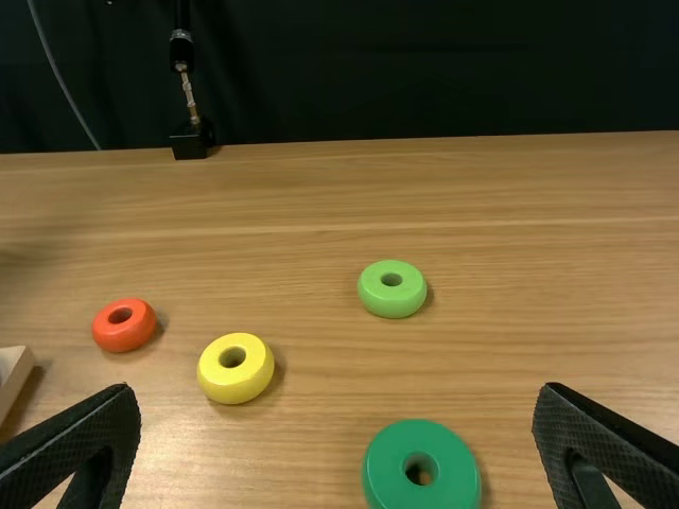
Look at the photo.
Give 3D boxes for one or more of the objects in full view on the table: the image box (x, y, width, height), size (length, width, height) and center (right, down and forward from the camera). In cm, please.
yellow ring: [197, 333, 78, 71]; [4.5, 4.2, 2.1]; [-6.5, 7.6, 26.4] cm
light green ring: [358, 260, 70, 58]; [4.8, 4.7, 2.1]; [3.9, 3.1, 31.8] cm

